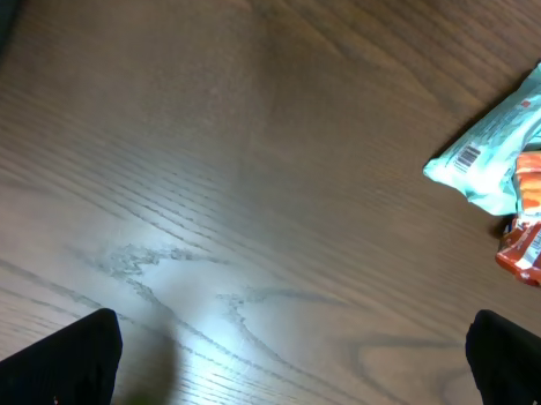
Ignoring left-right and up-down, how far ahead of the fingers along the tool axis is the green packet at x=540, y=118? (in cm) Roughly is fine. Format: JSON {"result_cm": 19}
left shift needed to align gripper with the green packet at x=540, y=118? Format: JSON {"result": false}
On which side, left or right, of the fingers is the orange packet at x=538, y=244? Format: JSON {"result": "right"}
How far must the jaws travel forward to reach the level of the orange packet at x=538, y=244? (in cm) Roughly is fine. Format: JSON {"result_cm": 18}
